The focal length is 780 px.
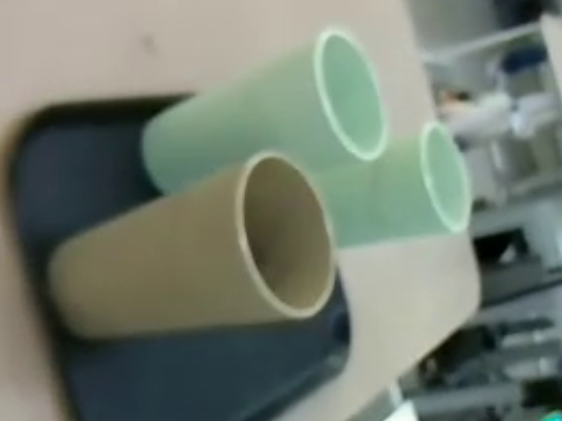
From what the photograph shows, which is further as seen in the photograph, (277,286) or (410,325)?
(410,325)

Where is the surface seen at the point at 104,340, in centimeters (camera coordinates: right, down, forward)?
(-10.9, 7.8, 46.6)

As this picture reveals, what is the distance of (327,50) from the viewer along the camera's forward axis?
1.485 feet

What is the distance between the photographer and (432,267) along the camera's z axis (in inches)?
35.59

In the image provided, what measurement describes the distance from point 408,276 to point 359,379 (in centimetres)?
17.8

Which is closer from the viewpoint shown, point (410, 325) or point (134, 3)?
point (134, 3)

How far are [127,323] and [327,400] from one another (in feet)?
0.965

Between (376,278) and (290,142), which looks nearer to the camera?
(290,142)

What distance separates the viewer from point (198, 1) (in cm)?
63.8

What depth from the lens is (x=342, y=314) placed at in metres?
0.696

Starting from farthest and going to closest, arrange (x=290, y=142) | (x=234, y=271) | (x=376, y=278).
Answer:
(x=376, y=278) > (x=290, y=142) > (x=234, y=271)

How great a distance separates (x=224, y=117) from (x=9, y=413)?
21.8cm

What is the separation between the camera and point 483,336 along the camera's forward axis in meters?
2.772

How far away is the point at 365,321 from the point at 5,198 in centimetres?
40.8

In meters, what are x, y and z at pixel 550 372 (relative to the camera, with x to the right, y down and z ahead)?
(0.972, 0.567, 2.649)

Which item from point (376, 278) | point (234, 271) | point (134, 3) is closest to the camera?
point (234, 271)

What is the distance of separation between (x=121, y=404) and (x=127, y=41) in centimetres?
25.9

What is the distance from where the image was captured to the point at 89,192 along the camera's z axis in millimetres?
485

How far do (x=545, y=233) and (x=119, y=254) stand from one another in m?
2.294

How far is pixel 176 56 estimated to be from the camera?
1.949 ft

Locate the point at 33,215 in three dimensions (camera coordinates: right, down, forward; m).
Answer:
(-0.146, 0.001, 0.444)

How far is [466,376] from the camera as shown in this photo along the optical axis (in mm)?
2829

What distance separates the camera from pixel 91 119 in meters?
0.497
